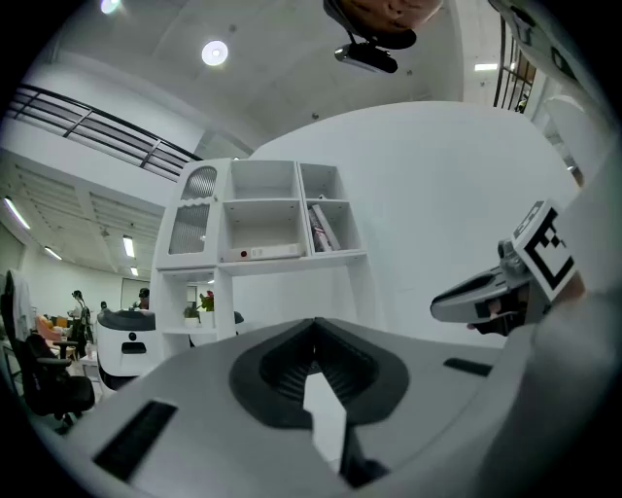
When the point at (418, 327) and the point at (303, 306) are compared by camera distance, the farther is the point at (303, 306).
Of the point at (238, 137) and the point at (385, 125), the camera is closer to the point at (385, 125).
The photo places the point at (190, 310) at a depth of 47.9 centimeters.
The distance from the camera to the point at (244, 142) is 309.0 centimeters.
